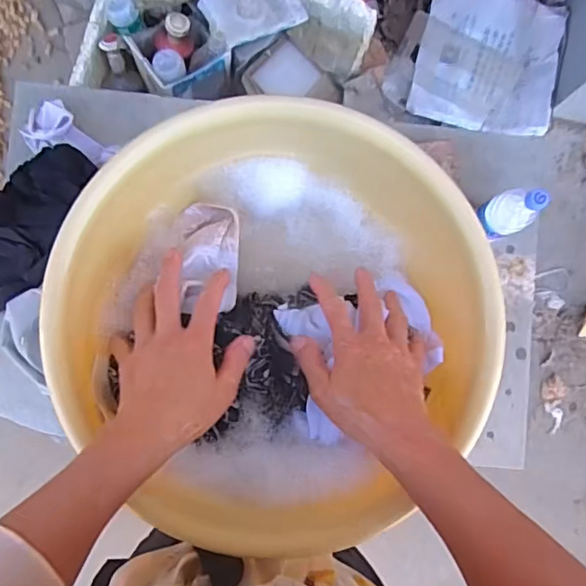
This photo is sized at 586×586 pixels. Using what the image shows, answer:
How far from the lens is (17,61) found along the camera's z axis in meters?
1.395

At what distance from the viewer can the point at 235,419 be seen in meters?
0.501

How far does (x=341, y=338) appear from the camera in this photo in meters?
0.463

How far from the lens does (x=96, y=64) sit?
3.851 ft

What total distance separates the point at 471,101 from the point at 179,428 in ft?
4.301

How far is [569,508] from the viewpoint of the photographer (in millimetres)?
1420

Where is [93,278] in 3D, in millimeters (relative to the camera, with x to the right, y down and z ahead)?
(-175, -12, 477)

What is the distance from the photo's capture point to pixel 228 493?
1.559 feet

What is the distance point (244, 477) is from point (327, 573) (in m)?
0.109

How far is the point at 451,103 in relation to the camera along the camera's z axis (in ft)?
4.749

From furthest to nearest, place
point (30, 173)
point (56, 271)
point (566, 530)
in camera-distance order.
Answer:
point (566, 530) → point (30, 173) → point (56, 271)

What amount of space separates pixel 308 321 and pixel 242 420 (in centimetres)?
11.3

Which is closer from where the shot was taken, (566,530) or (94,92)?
(94,92)

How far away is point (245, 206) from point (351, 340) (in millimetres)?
180

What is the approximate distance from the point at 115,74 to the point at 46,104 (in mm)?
304

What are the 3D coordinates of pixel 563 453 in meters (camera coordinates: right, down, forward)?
(0.703, 0.422, 1.439)

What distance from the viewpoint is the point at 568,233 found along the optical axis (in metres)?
1.492

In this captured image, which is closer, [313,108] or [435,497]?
[435,497]

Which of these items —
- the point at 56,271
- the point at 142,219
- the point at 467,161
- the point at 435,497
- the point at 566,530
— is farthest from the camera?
the point at 566,530

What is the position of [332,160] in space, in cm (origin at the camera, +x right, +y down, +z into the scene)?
(3.7, -12.5, 54.1)

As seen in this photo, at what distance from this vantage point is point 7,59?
1387mm

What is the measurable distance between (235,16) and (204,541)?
3.278 ft
